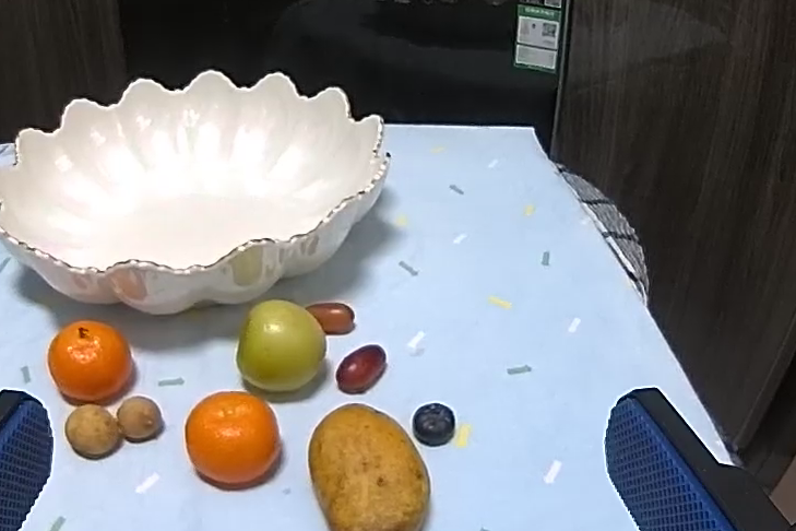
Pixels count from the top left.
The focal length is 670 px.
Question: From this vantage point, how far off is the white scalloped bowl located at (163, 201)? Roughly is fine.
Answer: The distance between the lens and the white scalloped bowl located at (163, 201) is 53 cm.

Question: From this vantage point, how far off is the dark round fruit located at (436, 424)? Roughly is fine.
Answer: The distance between the lens and the dark round fruit located at (436, 424) is 31 cm.

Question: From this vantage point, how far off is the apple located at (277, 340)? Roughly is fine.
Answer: The distance between the lens and the apple located at (277, 340) is 34 cm.

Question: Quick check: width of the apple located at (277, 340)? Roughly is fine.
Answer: The true width of the apple located at (277, 340) is 4 cm.

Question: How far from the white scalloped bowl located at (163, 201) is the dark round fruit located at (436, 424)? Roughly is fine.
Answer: Between the dark round fruit located at (436, 424) and the white scalloped bowl located at (163, 201), the distance is 30 cm.

